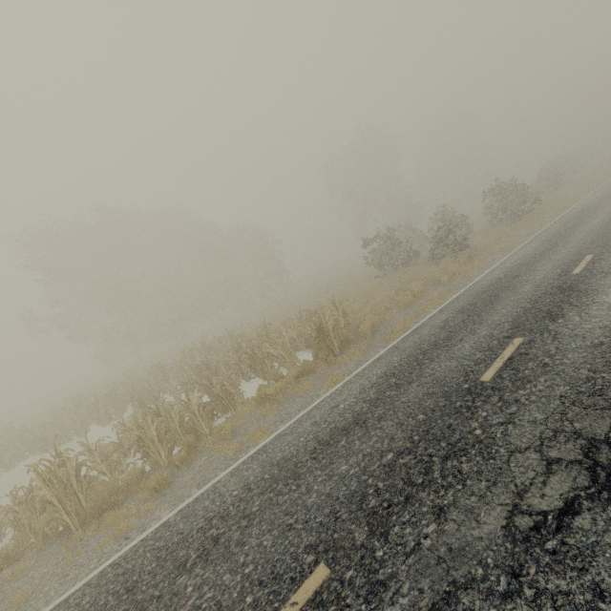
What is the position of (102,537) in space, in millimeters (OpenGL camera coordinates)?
(-4226, -4842, -6363)

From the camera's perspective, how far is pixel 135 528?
6219 mm

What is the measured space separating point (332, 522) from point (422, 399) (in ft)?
9.40

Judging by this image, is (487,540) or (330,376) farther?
(330,376)

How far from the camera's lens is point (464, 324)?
28.2ft

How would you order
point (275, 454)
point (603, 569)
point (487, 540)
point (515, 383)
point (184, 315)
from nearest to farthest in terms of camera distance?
point (603, 569), point (487, 540), point (515, 383), point (275, 454), point (184, 315)

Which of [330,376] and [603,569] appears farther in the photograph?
[330,376]

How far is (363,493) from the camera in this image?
433 cm

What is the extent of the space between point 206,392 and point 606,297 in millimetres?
11427

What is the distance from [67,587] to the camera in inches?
211

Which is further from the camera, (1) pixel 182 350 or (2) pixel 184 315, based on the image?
(2) pixel 184 315

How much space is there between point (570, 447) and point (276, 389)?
23.0 feet

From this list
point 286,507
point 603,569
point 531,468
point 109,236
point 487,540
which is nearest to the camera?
point 603,569

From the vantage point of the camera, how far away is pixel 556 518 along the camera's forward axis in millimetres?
3068

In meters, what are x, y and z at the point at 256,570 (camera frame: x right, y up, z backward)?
(-0.62, -3.35, -3.86)

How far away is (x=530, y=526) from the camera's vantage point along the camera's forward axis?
3.09 m

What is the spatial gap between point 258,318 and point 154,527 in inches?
1014

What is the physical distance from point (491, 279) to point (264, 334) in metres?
9.61

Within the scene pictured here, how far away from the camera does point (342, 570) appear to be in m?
3.41

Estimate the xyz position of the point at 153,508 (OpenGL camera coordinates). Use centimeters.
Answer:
(-328, -438, -659)

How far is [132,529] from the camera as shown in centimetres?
623

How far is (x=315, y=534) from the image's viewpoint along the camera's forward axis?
158 inches
